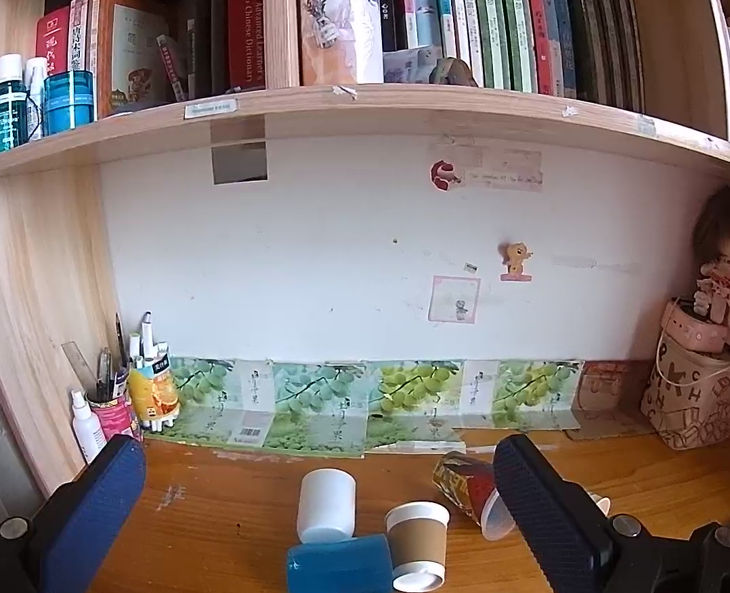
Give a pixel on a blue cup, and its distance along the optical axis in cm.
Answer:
(340, 566), 32.9 cm

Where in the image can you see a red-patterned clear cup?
[471,491]

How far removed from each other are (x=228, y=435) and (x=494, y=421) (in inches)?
17.00

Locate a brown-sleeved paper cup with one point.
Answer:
(418,545)

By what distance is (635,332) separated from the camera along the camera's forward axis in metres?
0.611

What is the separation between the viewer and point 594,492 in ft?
1.534

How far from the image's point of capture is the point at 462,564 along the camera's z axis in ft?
1.259

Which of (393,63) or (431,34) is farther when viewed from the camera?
(431,34)

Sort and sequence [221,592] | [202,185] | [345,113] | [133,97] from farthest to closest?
[202,185], [133,97], [221,592], [345,113]

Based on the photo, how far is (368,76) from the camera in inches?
11.05

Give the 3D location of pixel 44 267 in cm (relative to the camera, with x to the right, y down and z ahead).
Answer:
(-42.2, -4.5, 43.2)

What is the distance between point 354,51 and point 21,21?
0.466 metres

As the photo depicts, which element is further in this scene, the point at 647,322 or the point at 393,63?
the point at 647,322

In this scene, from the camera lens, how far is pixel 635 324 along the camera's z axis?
607mm

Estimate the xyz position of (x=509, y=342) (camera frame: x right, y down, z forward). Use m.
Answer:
(0.228, 0.070, 0.622)

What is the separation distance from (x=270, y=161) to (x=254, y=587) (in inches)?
21.04

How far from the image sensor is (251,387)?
2.156 ft

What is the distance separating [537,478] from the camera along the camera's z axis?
86 mm

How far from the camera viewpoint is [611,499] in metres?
0.450

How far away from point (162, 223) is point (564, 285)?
2.045ft
